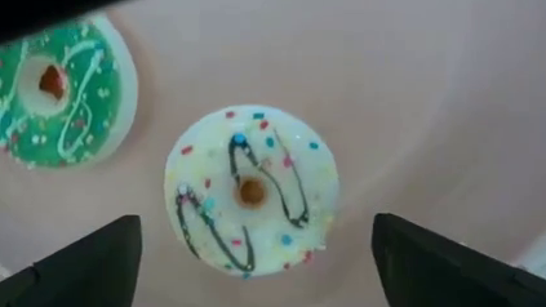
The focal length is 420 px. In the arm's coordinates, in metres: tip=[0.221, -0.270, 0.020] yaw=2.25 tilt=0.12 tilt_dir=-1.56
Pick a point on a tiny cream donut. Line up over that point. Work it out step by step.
Tiny cream donut: pixel (249, 190)
Going straight down, the gripper lands at: (261, 229)
Offset right in the picture ≈ -0.004 m
Offset up in the picture ≈ 0.011 m
Picture right, in the arm's axes = (cos(yaw), sin(yaw)) = (cos(2.25), sin(2.25)) = (-0.628, 0.778)
Picture up, in the arm's axes = (-sin(yaw), cos(yaw)) = (-0.778, -0.628)
Move = offset right × picture right + offset up × picture up = -0.004 × (-0.628, 0.778) + 0.011 × (-0.778, -0.628) = (-0.006, -0.010) m
Target = tip + move = (0.221, -0.270) + (-0.006, -0.010) = (0.215, -0.280) m
Length of the move = √((-0.006)² + (-0.010)²) = 0.012 m
Lined up already (within 0.02 m)? 0.012 < 0.02, so yes
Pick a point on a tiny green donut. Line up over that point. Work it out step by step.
Tiny green donut: pixel (52, 89)
Going straight down, the gripper lands at: (261, 229)
Offset right in the picture ≈ -0.060 m
Offset up in the picture ≈ 0.037 m
Picture right, in the arm's axes = (cos(yaw), sin(yaw)) = (cos(2.25), sin(2.25)) = (-0.628, 0.778)
Picture up, in the arm's axes = (-sin(yaw), cos(yaw)) = (-0.778, -0.628)
Move = offset right × picture right + offset up × picture up = -0.060 × (-0.628, 0.778) + 0.037 × (-0.778, -0.628) = (0.009, -0.070) m
Target = tip + move = (0.221, -0.270) + (0.009, -0.070) = (0.230, -0.340) m
Length of the move = √(0.009² + (-0.070)²) = 0.071 m
Lined up already (within 0.02 m)? 0.071 ≥ 0.02, so no
